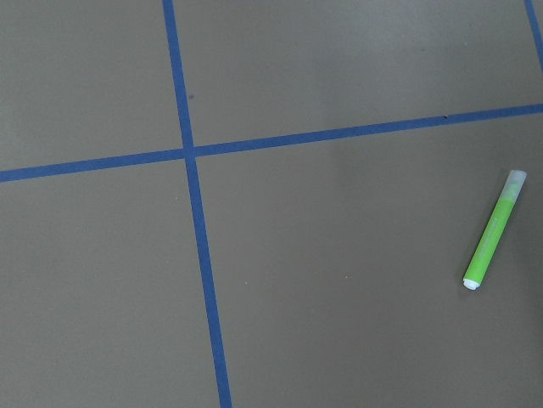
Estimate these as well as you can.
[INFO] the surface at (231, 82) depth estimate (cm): 39.3
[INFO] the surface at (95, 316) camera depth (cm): 34.9
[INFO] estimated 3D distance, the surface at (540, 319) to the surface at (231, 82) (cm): 39.7
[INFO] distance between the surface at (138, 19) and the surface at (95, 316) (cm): 28.6
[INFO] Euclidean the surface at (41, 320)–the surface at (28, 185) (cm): 12.1
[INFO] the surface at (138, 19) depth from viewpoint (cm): 38.9
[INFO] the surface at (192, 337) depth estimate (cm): 35.7
